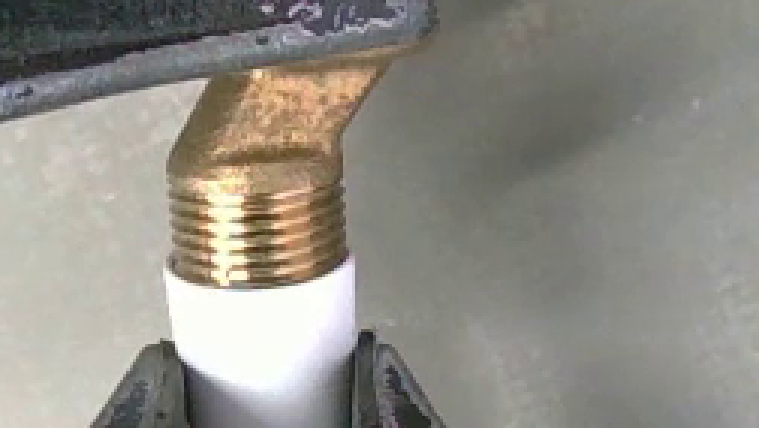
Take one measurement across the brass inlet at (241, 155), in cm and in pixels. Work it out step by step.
Real size ≈ 1.8 cm
Opposite edges: (179, 140), (340, 179)
Apparent size = √((340 − 179)² + (179 − 140)²) = 166 px
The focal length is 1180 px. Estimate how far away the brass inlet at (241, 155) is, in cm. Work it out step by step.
Depth = focal length × real size ÷ apparent size = 1180 × 1.8 ÷ 166 = 12.8 cm
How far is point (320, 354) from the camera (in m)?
0.13
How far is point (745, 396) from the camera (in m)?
0.17
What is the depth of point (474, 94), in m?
0.17
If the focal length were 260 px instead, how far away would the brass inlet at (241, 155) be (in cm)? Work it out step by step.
Depth = focal length × real size ÷ apparent size = 260 × 1.8 ÷ 166 = 2.8 cm
